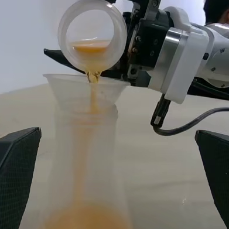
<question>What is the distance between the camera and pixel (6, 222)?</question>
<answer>Along the camera's viewing axis, pixel (6, 222) is 2.5 inches out.</answer>
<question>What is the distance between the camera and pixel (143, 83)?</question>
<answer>Along the camera's viewing axis, pixel (143, 83) is 7.9 inches out.</answer>
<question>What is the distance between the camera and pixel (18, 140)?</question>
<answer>Along the camera's viewing axis, pixel (18, 140) is 2.9 inches out.</answer>
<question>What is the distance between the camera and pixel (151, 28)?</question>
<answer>Along the camera's viewing axis, pixel (151, 28) is 7.0 inches out.</answer>
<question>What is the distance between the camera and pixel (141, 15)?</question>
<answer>Along the camera's viewing axis, pixel (141, 15) is 7.7 inches out.</answer>
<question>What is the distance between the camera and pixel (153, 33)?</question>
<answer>Along the camera's viewing axis, pixel (153, 33) is 7.2 inches out.</answer>
